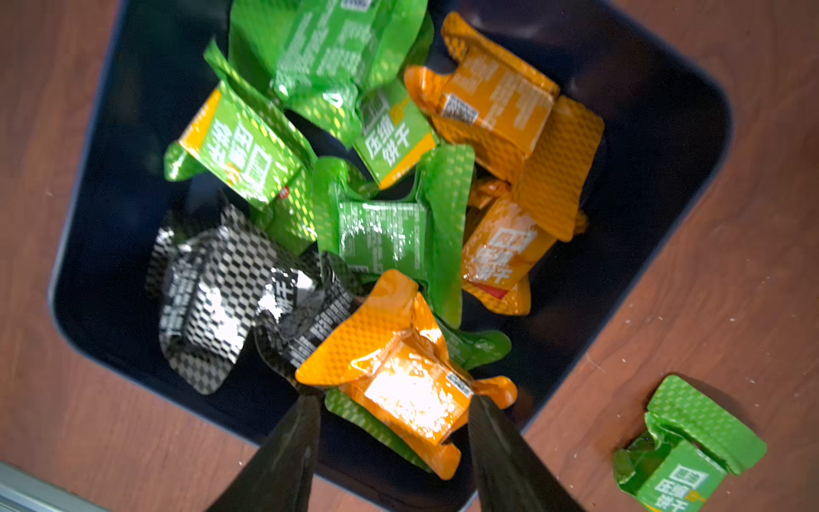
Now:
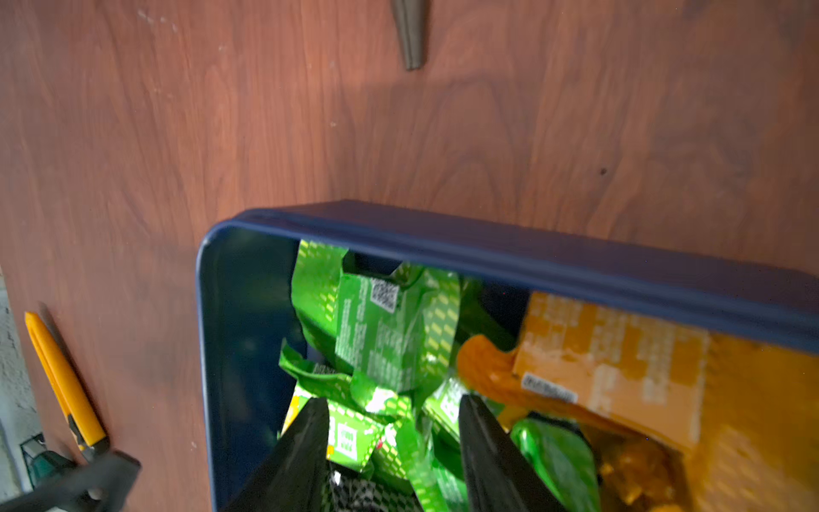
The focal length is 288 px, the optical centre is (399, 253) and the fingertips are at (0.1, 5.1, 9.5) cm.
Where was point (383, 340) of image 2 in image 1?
[347, 34]
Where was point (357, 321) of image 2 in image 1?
[316, 29]
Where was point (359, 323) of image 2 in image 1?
[319, 30]
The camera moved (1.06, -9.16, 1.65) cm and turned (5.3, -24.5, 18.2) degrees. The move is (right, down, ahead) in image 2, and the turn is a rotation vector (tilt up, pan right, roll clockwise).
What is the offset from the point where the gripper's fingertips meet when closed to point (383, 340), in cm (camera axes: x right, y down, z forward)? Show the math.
In image 1: (347, 34)
Lens distortion: small
Without the rotation = (347, 34) rotated by (-5.3, 24.5, -18.2) degrees = (412, 85)
Parallax in y = 85 - 340 = -255 px
Pixels from centre = 85 - 253 = -168 px
Depth = (focal length × move down - pixels from centre × move ahead) / parallax = (288 × (-9.16) - (-168) × 1.65) / (-255) = (-2638.08 - (-277.2)) / (-255) = -2360.88 / (-255) = 9.3 cm
Right of the camera ≈ -0.5 cm
Down from the camera ≈ 2.6 cm
Offset = (right, down, depth) - fingertips = (-0.5, 2.6, 9.3) - (0.1, 5.1, 9.5) = (-0.6, -2.5, -0.2) cm
Would closing now pinch that exact spot? no
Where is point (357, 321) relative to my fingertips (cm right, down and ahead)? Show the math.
In image 1: (316, 29)
Lens distortion: small
Without the rotation = (316, 29) rotated by (-5.3, 24.5, -18.2) degrees = (387, 96)
Parallax in y = 96 - 321 = -225 px
Pixels from centre = 96 - 253 = -157 px
Depth = (focal length × move down - pixels from centre × move ahead) / parallax = (288 × (-9.16) - (-157) × 1.65) / (-225) = (-2638.08 - (-259.05)) / (-225) = -2379.03 / (-225) = 10.6 cm
Right of the camera ≈ -1.6 cm
Down from the camera ≈ 2.3 cm
Offset = (right, down, depth) - fingertips = (-1.6, 2.3, 10.6) - (0.1, 5.1, 9.5) = (-1.7, -2.8, 1.1) cm
Would closing now pinch that exact spot? no
